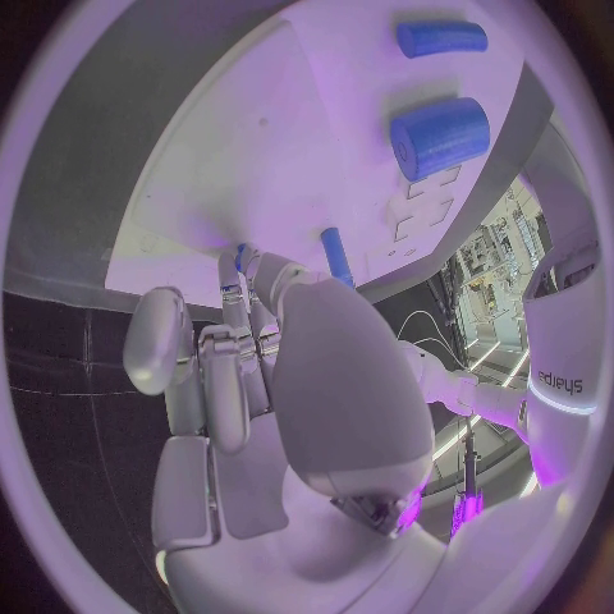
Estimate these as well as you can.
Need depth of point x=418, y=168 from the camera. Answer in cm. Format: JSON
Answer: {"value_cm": 7.0}
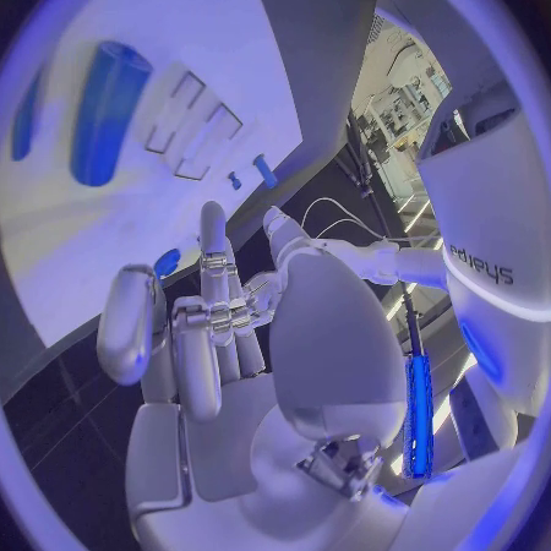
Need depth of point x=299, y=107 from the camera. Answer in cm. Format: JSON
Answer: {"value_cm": 19.2}
